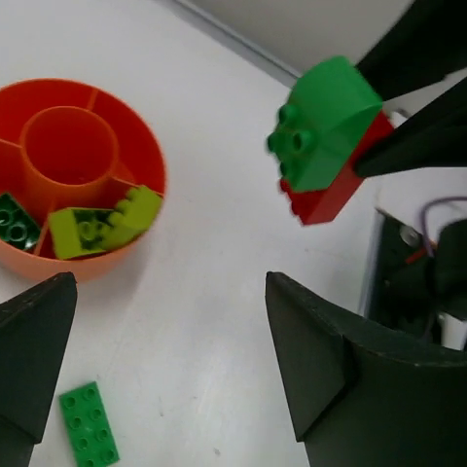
Input: Would you mind estimating how wide the green brick at (332,106) is (cm)? Roughly is fine. Number only.
Output: 3
